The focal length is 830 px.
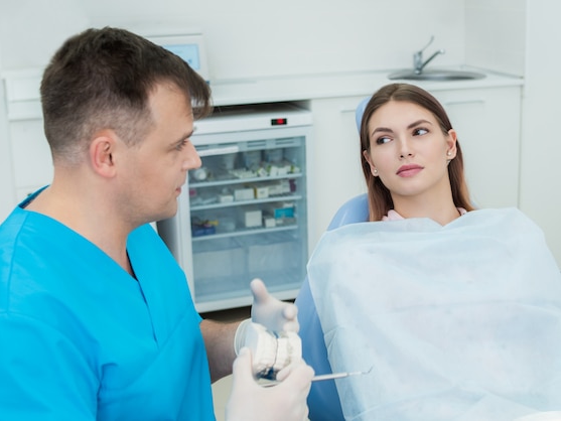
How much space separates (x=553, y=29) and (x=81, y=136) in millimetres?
2762

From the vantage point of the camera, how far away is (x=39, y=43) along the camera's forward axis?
365 centimetres

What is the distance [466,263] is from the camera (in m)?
1.91

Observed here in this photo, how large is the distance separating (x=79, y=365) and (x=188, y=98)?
1.55 ft

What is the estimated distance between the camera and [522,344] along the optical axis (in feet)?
5.79

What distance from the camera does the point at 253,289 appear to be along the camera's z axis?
1.46 m

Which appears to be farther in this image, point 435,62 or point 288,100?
point 435,62

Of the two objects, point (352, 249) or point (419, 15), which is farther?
point (419, 15)

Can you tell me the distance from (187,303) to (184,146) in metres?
0.38

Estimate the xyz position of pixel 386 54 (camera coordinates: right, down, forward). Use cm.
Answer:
(53, -78, 416)

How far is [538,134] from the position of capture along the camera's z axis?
3.73 meters

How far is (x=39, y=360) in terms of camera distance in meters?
1.19

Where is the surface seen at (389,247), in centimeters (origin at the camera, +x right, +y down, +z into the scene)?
(25, 9, 191)

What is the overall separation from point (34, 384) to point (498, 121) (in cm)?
299

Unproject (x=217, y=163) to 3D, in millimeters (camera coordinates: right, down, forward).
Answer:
(-278, -205, 3616)

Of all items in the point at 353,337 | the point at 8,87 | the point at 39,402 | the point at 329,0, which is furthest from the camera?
the point at 329,0

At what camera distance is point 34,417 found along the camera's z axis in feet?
3.81

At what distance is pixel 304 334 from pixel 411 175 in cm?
47

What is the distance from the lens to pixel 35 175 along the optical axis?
3.32 m

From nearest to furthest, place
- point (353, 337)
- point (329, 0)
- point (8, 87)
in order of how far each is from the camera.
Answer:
point (353, 337) → point (8, 87) → point (329, 0)

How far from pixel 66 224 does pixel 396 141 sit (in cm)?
98

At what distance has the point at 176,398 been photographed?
4.78 ft

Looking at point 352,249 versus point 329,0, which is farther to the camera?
point 329,0
